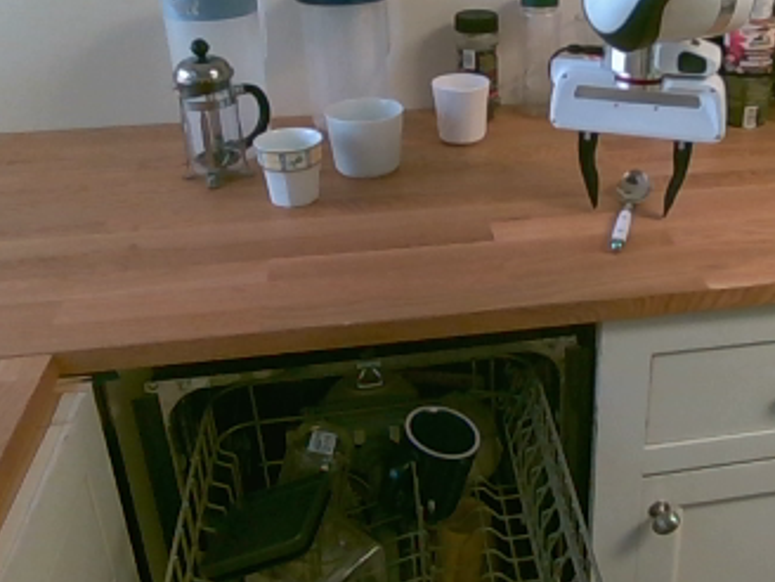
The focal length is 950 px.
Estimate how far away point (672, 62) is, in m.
1.014
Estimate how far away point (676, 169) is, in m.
1.084
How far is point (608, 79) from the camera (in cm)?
105.8
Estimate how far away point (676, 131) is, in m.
1.059
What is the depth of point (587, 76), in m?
1.064
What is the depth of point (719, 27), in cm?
93.2
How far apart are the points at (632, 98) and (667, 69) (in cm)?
6.1
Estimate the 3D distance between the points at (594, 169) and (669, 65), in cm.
16.1
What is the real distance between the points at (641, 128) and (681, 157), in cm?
5.7
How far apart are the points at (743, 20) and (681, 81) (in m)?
0.107
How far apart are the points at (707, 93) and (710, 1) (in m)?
0.147
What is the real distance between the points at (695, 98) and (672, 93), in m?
0.026
